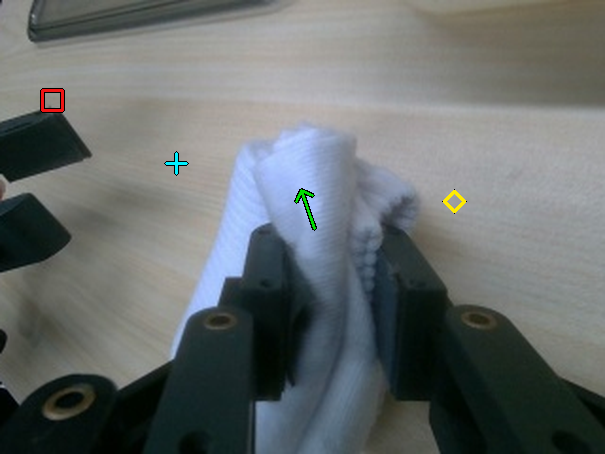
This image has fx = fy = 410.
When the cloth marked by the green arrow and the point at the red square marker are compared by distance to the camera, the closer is the cloth marked by the green arrow.
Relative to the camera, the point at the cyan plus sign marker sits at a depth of 20.2cm.
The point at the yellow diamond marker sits 12.6cm from the camera.
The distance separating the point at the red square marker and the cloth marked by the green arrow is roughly 29.4cm.
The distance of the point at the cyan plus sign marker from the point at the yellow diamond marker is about 13.5cm.
